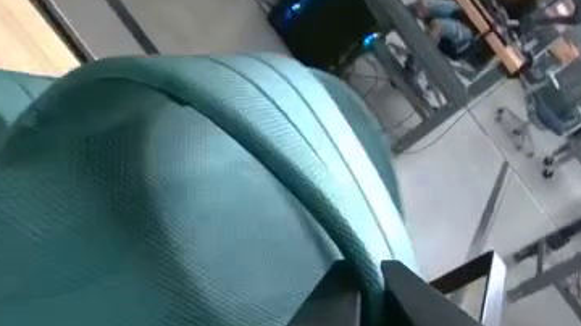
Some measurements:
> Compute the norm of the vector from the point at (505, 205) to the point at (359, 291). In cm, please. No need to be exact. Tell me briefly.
Close to 409 cm.
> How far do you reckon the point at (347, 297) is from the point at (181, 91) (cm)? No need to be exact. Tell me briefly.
Close to 5 cm.
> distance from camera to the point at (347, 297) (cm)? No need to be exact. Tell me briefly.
I'd estimate 8 cm.
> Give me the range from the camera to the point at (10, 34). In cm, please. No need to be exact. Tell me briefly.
32 cm from the camera.
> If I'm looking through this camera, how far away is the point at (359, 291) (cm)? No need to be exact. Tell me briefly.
It's roughly 9 cm from the lens.
